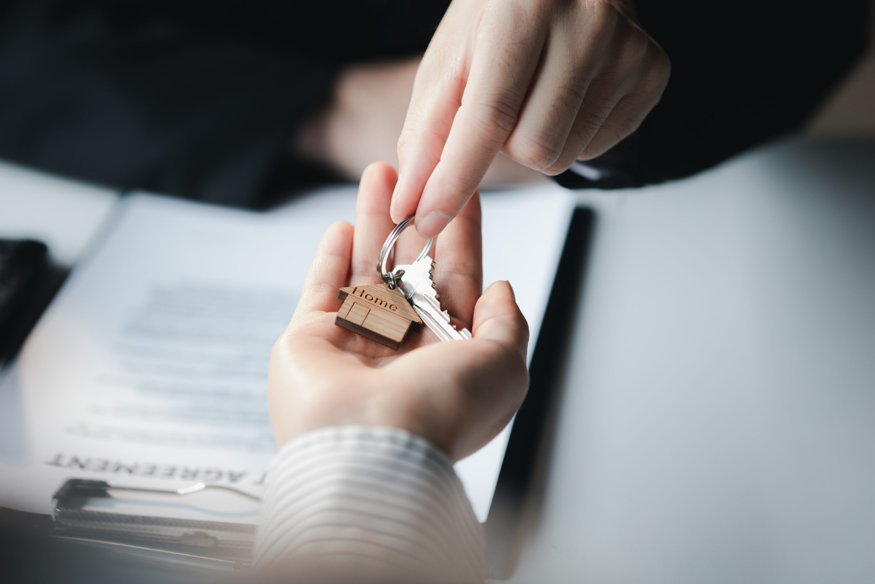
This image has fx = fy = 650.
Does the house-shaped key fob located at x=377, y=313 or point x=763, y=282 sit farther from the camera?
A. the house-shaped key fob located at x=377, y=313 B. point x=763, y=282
B. point x=763, y=282
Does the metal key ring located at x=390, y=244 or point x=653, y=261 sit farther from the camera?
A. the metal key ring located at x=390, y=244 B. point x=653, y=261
B. point x=653, y=261
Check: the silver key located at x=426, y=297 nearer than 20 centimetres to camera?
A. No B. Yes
A. No
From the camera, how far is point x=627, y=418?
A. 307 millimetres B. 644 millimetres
A. 307 millimetres
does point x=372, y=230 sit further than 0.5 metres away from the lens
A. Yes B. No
B. No
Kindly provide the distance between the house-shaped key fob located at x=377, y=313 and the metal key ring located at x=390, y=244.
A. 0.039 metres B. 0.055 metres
A. 0.039 metres
